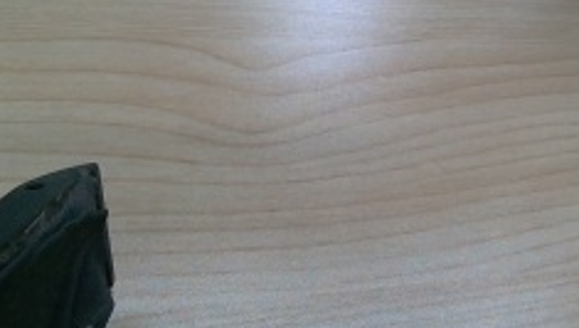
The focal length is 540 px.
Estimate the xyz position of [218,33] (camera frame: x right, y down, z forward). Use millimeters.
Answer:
(-23, -42, 174)

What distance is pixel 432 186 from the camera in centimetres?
14.7

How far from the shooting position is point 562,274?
0.441ft

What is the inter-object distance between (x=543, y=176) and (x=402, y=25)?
74mm

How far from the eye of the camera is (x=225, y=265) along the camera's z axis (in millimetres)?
124

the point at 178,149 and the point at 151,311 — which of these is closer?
the point at 151,311

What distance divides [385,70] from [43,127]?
4.06 inches

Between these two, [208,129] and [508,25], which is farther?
[508,25]

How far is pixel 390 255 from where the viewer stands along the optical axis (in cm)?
13.1

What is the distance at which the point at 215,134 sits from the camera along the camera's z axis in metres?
0.147

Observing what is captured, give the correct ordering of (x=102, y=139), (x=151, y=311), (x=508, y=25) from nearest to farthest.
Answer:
(x=151, y=311)
(x=102, y=139)
(x=508, y=25)

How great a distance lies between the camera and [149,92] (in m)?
0.154

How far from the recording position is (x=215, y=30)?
0.574 ft

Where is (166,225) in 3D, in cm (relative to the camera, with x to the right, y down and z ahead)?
(-2.9, 1.5, 12.8)

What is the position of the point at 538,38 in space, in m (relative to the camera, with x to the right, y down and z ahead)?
(0.096, -0.048, 0.201)

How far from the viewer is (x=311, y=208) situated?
0.137 metres

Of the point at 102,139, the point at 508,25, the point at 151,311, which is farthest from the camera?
the point at 508,25

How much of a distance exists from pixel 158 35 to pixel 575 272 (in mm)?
138

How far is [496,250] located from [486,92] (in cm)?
6.2

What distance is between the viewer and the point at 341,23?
0.188 metres

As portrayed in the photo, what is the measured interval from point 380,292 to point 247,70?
0.260 ft
